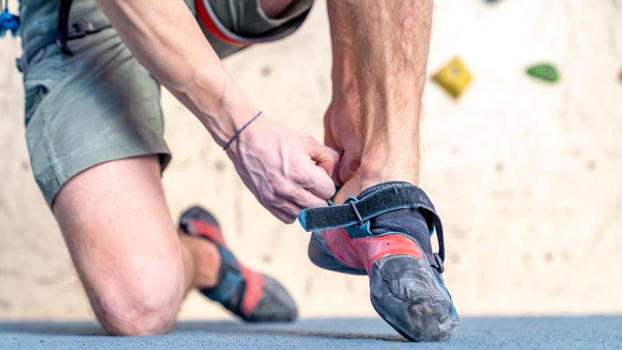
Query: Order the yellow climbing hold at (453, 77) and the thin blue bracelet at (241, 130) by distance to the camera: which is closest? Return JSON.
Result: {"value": "thin blue bracelet"}
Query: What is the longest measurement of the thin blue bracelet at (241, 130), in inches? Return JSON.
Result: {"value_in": 2.6}
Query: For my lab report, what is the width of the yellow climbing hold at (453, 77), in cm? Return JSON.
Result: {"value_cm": 8.5}
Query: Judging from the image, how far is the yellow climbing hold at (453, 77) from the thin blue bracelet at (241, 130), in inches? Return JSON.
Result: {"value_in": 39.6}
